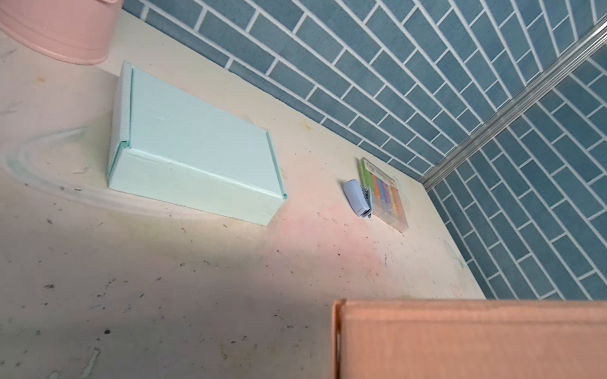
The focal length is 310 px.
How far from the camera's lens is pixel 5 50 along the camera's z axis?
303 millimetres

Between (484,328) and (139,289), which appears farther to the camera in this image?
(139,289)

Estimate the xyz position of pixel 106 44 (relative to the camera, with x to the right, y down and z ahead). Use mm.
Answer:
(-194, -132, 359)

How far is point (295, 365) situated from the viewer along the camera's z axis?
0.866 feet

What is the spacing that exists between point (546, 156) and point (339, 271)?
2.232 feet

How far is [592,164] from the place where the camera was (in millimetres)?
647

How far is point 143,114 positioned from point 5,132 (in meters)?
0.087

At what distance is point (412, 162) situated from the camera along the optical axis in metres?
0.890

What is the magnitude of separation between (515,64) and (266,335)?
814 mm

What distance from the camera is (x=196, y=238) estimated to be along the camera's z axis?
0.951 ft

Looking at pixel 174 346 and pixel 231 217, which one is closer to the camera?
pixel 174 346

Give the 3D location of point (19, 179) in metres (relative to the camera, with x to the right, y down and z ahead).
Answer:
(-0.191, -0.005, 0.238)

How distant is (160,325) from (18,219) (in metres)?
0.108

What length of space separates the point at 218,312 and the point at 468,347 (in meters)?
0.229

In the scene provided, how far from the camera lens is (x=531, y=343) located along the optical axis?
0.204ft

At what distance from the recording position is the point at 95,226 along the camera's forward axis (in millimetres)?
245

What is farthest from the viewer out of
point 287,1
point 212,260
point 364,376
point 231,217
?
point 287,1

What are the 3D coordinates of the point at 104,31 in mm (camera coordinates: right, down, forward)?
(-186, -137, 342)

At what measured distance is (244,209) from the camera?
1.087 ft

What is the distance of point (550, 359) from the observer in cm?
5.9

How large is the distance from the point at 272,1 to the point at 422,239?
49.1 cm

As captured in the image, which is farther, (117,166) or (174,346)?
(117,166)

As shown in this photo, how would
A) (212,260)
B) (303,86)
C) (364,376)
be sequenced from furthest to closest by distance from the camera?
(303,86)
(212,260)
(364,376)
